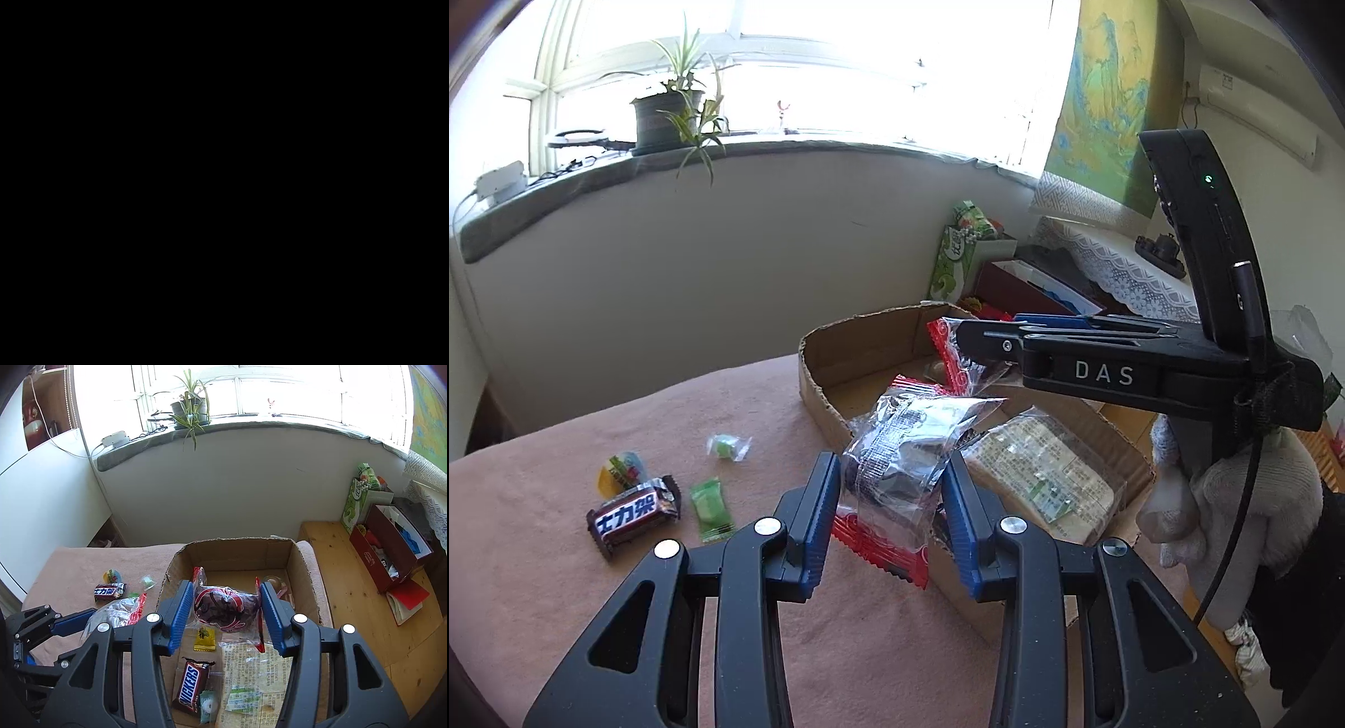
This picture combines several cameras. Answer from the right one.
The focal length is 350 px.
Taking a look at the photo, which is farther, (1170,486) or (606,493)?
(606,493)

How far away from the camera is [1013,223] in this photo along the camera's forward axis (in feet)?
3.249

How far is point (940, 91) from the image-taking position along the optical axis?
4.172 feet

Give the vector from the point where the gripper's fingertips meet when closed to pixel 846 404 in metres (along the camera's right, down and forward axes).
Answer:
(-0.037, -0.008, 0.160)

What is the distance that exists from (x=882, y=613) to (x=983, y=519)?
13.8 cm

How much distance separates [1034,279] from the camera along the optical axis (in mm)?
861

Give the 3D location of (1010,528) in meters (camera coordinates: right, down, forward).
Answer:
(0.029, 0.038, 0.076)

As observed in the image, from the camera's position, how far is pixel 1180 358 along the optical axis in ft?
0.247

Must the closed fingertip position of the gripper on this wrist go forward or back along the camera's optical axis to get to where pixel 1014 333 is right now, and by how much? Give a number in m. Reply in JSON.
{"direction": "forward", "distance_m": 0.023}

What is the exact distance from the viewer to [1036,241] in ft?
3.569

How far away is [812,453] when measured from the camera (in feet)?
0.827

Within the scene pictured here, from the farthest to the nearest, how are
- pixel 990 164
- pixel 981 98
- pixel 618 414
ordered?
1. pixel 981 98
2. pixel 990 164
3. pixel 618 414

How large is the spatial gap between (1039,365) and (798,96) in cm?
145.8

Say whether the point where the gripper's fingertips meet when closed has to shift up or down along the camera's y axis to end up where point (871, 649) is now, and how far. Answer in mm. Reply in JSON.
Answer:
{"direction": "down", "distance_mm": 122}

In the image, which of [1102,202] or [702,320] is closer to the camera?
[702,320]

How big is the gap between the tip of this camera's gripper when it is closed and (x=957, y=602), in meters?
0.111

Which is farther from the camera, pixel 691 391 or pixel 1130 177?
pixel 1130 177

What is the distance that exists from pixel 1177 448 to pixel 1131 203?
189.4cm

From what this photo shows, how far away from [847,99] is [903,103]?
291 mm

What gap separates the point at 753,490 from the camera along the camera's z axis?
0.219 m

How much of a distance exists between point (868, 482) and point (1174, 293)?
1066 millimetres

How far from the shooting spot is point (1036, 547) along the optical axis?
0.222 feet

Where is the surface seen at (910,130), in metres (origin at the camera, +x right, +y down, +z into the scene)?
(0.095, -1.166, 1.363)

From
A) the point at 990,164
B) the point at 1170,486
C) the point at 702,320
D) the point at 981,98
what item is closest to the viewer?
the point at 1170,486

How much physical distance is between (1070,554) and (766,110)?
147.1 cm

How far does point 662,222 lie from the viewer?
47.0cm

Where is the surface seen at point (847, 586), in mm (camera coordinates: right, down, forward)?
(-26, 130, 179)
